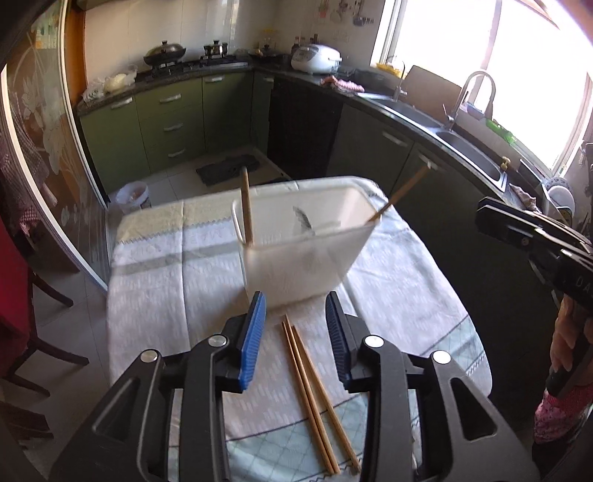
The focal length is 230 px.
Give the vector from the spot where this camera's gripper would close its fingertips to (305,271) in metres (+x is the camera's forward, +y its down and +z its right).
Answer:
(0.116, -0.003, 0.012)

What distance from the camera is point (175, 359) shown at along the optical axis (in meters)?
0.071

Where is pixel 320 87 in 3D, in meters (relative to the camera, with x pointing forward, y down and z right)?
(0.947, -0.779, 0.131)

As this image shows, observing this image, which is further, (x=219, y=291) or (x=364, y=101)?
(x=364, y=101)

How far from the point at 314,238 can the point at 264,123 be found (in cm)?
159.9

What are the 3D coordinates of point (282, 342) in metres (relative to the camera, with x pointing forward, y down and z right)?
(0.283, 0.132, -0.016)

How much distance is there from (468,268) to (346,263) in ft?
2.622

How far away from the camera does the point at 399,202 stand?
92.7 centimetres

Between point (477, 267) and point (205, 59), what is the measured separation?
7.031 ft

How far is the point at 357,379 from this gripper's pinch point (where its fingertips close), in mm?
69

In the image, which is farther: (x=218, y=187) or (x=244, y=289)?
(x=218, y=187)

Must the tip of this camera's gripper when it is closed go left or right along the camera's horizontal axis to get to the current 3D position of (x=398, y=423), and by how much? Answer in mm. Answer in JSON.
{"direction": "right", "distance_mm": 28}

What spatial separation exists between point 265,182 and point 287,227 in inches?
56.43

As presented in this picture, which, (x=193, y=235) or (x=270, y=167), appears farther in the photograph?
(x=270, y=167)

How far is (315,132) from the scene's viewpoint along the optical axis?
3.804 feet

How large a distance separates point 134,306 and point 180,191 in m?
1.410

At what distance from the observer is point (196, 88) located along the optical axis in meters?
1.168

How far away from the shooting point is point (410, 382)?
65mm

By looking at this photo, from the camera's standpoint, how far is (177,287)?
30.9 centimetres

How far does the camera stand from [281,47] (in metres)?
1.440

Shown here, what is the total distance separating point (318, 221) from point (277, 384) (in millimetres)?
210

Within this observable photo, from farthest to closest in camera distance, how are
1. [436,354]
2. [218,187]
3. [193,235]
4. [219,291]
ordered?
[218,187], [193,235], [219,291], [436,354]

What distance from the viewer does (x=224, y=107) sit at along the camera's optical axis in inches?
55.40

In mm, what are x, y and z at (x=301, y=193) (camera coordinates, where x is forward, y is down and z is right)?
(235, -51, 7)

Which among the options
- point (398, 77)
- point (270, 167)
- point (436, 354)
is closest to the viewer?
point (436, 354)

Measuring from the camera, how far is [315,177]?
53.29 inches

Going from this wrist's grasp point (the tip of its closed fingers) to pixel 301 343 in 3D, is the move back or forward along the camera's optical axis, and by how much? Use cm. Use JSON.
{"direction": "forward", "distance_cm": 15.2}
